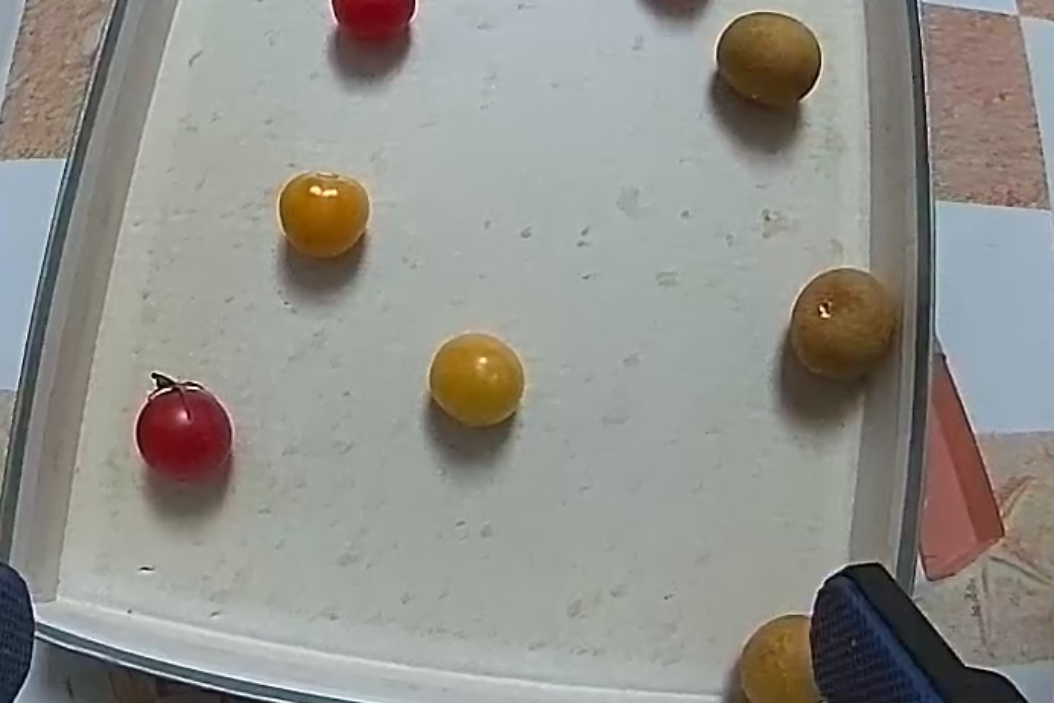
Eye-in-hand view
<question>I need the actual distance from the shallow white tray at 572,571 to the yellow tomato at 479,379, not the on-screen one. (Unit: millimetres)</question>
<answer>Roughly 53 millimetres.</answer>
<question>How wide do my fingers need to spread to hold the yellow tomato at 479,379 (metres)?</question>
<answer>Looks like 0.022 metres.</answer>
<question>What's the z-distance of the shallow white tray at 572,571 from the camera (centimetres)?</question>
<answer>Maybe 21.7 centimetres.</answer>
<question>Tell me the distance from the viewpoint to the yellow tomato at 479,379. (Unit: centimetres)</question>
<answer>The yellow tomato at 479,379 sits about 21.2 centimetres away.</answer>
